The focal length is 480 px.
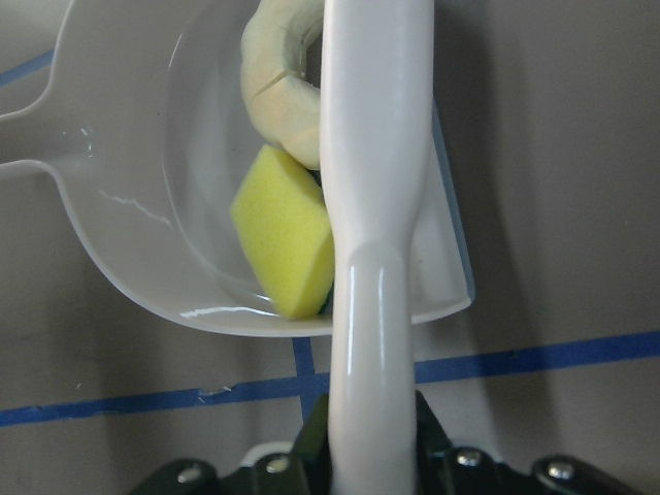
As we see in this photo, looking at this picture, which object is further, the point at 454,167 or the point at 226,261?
the point at 226,261

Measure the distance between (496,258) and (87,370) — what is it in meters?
0.247

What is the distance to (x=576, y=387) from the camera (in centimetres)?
19.9

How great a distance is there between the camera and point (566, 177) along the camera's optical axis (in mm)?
207

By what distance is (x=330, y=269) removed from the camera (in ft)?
0.698

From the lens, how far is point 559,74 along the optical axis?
8.31 inches

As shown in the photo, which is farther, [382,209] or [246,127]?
[246,127]

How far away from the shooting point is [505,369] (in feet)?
0.686

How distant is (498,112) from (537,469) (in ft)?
0.534

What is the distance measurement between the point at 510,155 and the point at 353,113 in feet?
0.308

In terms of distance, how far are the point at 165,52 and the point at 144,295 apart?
0.482ft

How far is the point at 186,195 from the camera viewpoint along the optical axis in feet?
0.897

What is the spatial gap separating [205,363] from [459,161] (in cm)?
17.0

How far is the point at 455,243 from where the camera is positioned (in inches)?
8.62

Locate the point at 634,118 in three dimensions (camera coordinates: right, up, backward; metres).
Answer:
(0.127, 0.055, -0.199)

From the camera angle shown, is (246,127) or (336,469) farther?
(246,127)

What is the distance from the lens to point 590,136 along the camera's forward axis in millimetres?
205

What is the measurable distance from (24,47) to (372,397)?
0.359 meters

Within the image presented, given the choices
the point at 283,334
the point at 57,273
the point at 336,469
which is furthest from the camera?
the point at 57,273

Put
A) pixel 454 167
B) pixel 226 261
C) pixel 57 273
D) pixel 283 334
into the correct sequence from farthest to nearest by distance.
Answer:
pixel 57 273 > pixel 226 261 > pixel 454 167 > pixel 283 334

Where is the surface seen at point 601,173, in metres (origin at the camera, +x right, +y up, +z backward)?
(0.114, 0.032, -0.202)

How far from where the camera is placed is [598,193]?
202 mm

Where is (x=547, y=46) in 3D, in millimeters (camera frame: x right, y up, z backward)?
(97, 91, -214)
